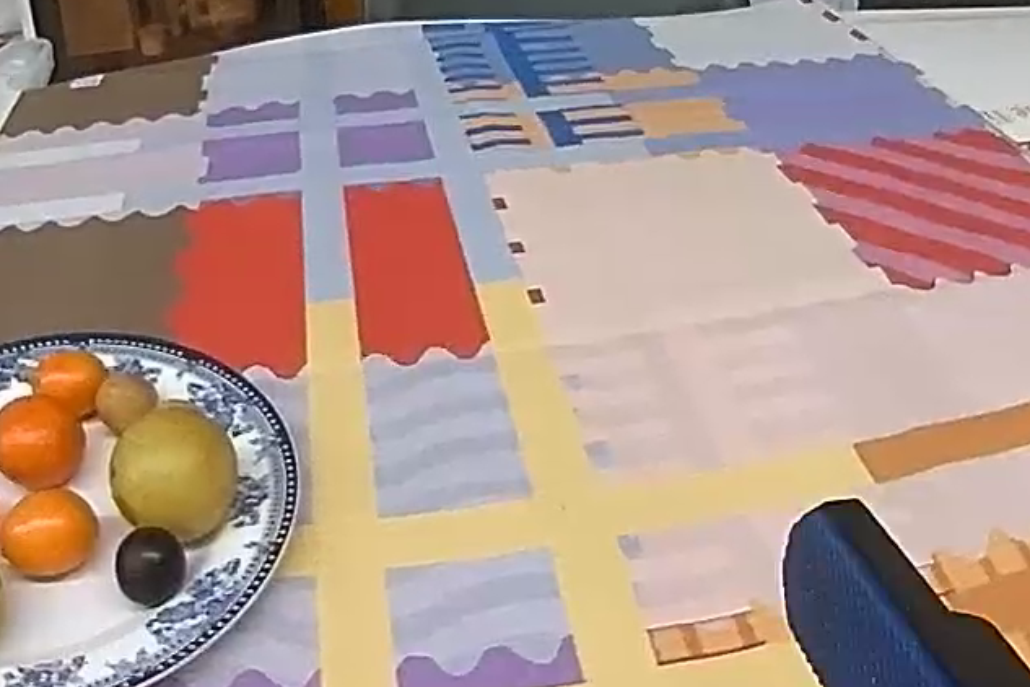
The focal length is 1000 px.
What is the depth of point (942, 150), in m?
0.600
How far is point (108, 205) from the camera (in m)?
0.612
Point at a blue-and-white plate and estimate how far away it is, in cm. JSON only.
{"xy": [72, 648], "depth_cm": 30.8}
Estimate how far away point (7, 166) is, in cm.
67.3
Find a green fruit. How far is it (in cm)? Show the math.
Position in the image: (171, 464)
Edges: (114, 451), (234, 488)
Size in pixels = √((234 - 114)² + (488 - 451)²) = 126 px
Physical size ≈ 4.5 cm
Distance = focal length · physical size / size in pixels = 1000 · 4.5 / 126 = 35.7 cm
